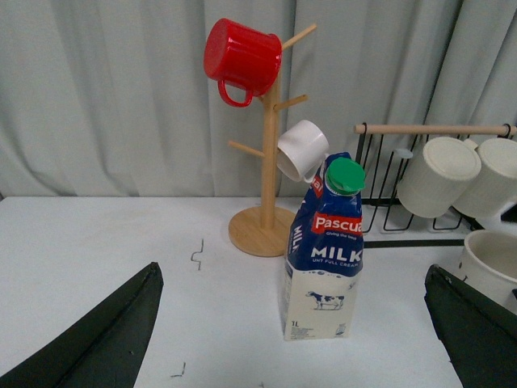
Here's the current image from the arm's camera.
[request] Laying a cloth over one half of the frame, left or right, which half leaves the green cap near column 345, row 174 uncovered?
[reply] left
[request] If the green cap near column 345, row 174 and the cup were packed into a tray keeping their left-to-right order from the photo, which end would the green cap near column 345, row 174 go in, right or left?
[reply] right
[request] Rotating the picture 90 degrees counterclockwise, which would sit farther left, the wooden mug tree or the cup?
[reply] the cup
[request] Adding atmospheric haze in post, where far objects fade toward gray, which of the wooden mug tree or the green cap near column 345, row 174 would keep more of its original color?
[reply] the green cap
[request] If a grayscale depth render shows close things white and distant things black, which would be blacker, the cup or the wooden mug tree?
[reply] the wooden mug tree
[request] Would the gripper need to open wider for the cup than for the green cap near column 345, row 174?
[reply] yes
